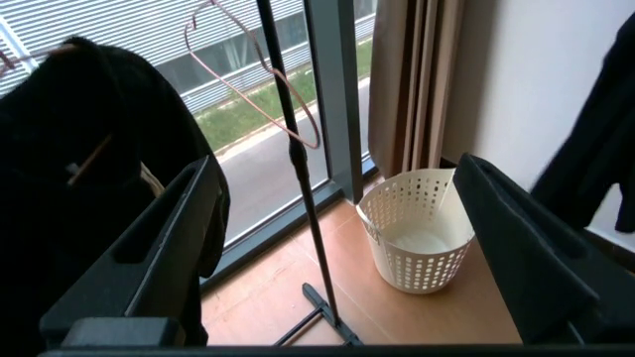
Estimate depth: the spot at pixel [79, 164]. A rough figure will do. ~0.4 m
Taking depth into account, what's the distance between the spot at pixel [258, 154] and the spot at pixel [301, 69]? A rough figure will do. ~0.4 m
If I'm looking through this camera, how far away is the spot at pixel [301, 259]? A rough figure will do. ~1.4 m
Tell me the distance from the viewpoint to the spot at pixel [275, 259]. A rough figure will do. ~1.4 m
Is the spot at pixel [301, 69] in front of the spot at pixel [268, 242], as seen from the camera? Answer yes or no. Yes
